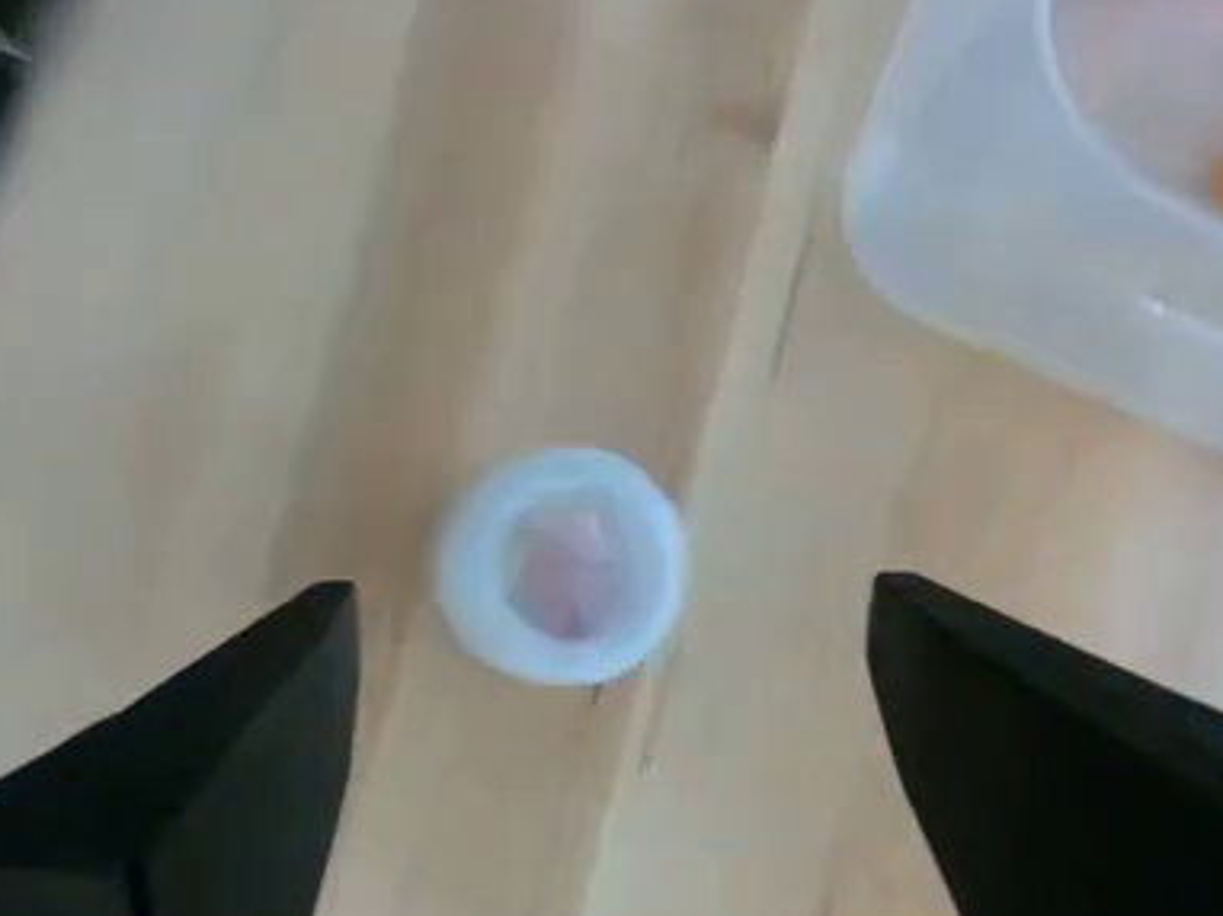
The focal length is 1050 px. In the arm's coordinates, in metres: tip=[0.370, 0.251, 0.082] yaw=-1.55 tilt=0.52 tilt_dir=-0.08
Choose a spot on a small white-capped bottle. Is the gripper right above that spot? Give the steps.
Small white-capped bottle: at (561, 565)
Going straight down, the gripper lands at: (579, 630)
Error right in the image ≈ -0.003 m
Error up in the image ≈ 0.011 m
Image right, in the arm's axes = (cos(yaw), sin(yaw)) = (cos(-1.55), sin(-1.55)) = (0.021, -1.000)
Image up, in the arm's axes = (-sin(yaw), cos(yaw)) = (1.000, 0.021)
Move = error right · image right + error up · image up = -0.003 · (0.021, -1.000) + 0.011 · (1.000, 0.021) = (0.011, 0.003) m
Target = tip + move = (0.370, 0.251) + (0.011, 0.003) = (0.381, 0.254) m
Distance to move = √(0.011² + 0.003²) = 0.011 m
Lined up (within 0.02 m)? 0.011 < 0.02, so yes
